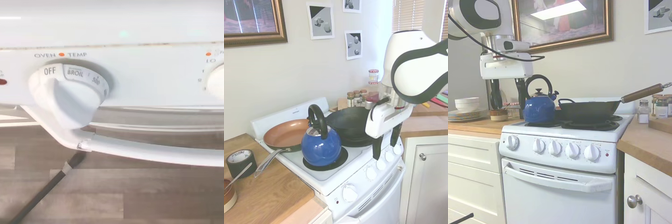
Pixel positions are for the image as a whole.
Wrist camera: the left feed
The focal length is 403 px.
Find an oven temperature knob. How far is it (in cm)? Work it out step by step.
Location: (65, 92)
Opposite edges: (44, 67), (95, 112)
Size in the image = √((95 - 44)² + (112 - 67)²) = 68 px
Actual size ≈ 5.3 cm
Depth = focal length × actual size / size in the image = 403 × 5.3 / 68 = 31.4 cm
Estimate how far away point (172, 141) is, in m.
1.13
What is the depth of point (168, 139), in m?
1.14
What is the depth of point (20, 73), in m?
0.32
